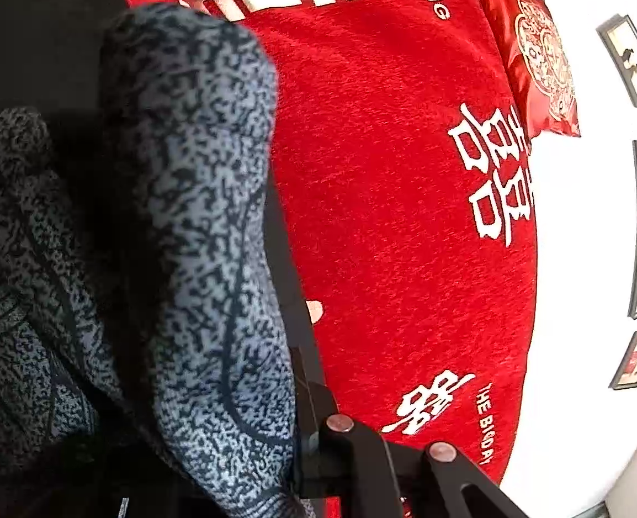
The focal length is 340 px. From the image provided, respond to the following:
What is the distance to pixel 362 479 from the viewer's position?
0.195 feet

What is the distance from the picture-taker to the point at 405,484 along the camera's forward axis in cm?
6.5

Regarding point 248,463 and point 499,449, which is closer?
point 248,463

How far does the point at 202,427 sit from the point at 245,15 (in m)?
0.489

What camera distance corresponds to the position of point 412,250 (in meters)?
0.473

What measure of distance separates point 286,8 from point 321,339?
484mm

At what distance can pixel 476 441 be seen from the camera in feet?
2.231

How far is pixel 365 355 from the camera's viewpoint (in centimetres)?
50.3

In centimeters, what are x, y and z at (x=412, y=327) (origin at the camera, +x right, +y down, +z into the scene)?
(14.7, 10.3, 50.4)

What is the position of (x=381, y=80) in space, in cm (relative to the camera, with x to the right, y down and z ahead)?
(9.5, -24.7, 42.1)

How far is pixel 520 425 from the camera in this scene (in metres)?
0.712

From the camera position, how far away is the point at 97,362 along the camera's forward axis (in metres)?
0.058

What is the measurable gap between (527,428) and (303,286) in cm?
79.3

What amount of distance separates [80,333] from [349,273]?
415 mm

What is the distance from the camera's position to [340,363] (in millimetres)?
508

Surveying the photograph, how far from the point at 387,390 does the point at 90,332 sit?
0.541 meters

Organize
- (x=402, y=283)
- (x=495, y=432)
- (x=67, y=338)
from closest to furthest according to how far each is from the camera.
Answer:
(x=67, y=338), (x=402, y=283), (x=495, y=432)

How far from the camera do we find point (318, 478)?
65mm

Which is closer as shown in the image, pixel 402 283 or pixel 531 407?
pixel 402 283

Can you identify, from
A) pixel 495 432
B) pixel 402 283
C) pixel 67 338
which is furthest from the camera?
pixel 495 432

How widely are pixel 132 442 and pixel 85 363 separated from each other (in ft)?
0.077

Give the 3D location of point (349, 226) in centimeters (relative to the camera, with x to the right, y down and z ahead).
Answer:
(4.1, -4.2, 44.2)
